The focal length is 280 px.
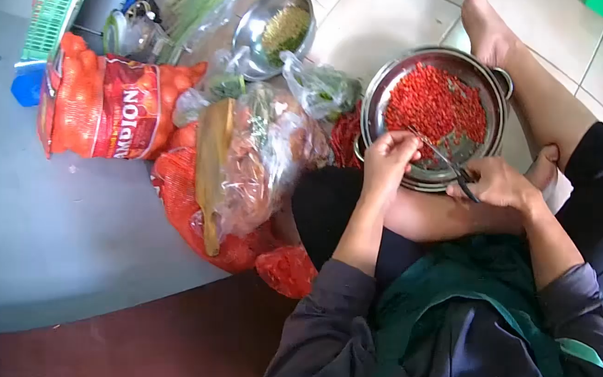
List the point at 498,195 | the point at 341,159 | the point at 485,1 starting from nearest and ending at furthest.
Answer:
1. the point at 498,195
2. the point at 485,1
3. the point at 341,159

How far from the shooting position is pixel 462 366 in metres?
0.174

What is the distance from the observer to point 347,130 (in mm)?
590

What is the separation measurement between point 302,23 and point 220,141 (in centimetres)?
36.3

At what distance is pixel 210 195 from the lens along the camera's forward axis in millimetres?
628

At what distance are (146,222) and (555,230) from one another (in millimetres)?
810

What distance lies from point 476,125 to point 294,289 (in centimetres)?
52.7

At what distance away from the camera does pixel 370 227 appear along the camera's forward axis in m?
0.401

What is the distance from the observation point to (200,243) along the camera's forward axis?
638 mm

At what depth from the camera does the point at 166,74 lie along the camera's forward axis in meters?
0.698

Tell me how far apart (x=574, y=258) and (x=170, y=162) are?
0.810 metres

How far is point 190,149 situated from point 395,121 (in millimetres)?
484

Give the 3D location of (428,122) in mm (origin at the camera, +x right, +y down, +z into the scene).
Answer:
(238, -125, 488)

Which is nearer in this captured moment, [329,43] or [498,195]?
[498,195]

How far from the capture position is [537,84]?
0.314 meters

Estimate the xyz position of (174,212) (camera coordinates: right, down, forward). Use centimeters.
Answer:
(-31.5, 6.2, 64.8)

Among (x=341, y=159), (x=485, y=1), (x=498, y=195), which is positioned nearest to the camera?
(x=498, y=195)

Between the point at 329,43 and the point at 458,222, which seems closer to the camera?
the point at 458,222

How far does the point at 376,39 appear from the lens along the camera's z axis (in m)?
0.550

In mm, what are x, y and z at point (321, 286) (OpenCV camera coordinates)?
(24, 142, 394)

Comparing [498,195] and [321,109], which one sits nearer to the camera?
[498,195]

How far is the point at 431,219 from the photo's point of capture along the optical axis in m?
0.433

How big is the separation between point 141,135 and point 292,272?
0.530 metres
